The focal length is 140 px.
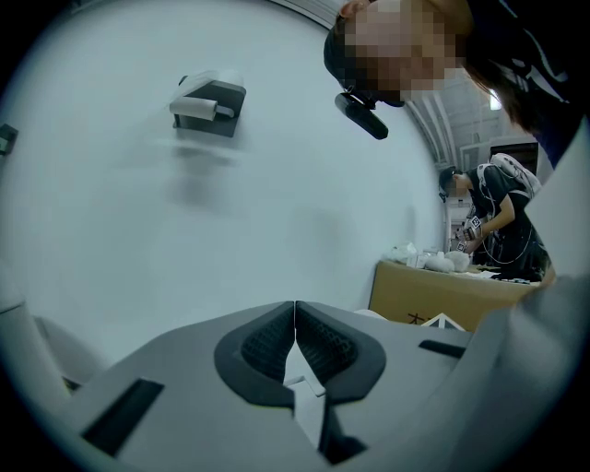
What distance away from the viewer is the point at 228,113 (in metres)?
0.25

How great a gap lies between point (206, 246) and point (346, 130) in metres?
0.73

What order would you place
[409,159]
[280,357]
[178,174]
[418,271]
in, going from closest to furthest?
[280,357], [178,174], [418,271], [409,159]

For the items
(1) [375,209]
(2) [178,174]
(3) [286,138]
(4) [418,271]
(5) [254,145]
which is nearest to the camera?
(2) [178,174]

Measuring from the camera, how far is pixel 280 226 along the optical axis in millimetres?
414

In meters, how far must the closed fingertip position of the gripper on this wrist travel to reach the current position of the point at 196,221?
0.33

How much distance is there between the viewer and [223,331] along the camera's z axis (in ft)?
0.20

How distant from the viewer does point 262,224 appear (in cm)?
38.7

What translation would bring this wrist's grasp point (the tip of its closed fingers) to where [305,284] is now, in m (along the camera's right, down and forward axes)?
(0.025, 0.122, 0.357)

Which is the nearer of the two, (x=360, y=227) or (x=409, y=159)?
(x=360, y=227)

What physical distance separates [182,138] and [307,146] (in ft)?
1.28

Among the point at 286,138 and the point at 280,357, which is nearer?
the point at 280,357

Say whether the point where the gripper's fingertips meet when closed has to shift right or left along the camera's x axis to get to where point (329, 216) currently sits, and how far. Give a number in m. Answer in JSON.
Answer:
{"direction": "right", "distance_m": 0.115}

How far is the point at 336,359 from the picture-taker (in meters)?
0.06

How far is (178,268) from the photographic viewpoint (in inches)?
11.25

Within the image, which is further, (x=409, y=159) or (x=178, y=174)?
(x=409, y=159)

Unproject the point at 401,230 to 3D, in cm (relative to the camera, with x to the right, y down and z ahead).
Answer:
(72.1, -2.9, 82.2)

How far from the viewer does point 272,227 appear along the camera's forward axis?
402 millimetres

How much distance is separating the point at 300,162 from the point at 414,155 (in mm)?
1449

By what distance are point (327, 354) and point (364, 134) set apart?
0.89 meters

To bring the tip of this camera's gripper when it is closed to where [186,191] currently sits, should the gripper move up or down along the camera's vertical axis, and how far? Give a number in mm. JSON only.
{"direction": "up", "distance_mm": 161}

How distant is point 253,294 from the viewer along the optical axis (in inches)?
15.06

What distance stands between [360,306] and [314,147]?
2.518 feet

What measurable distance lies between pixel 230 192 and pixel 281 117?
1.046ft

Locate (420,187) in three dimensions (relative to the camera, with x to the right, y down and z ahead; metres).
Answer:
(1.250, -0.468, 1.083)

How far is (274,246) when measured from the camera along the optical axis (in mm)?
407

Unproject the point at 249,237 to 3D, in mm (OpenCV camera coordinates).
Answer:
(-129, 9, 372)
